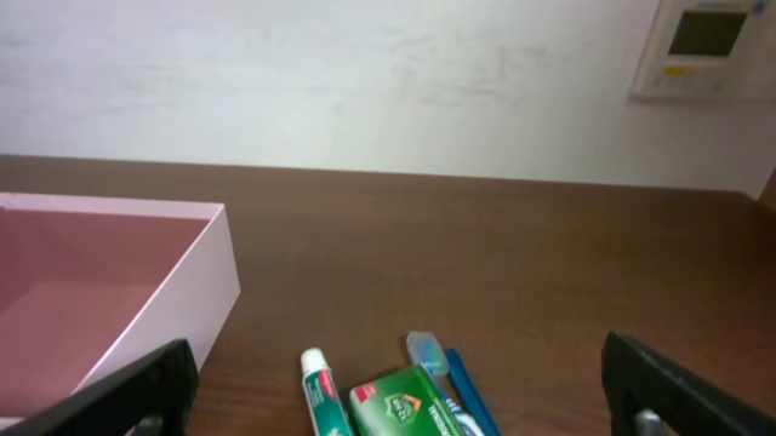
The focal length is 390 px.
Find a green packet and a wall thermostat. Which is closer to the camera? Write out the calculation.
Green packet: pixel (397, 403), depth ≈ 24.1 cm
Wall thermostat: pixel (701, 40), depth ≈ 51.3 cm
Comparison: 24.1 < 51.3
Closer: green packet
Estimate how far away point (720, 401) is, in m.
0.061
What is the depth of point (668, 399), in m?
0.066
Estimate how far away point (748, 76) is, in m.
0.537
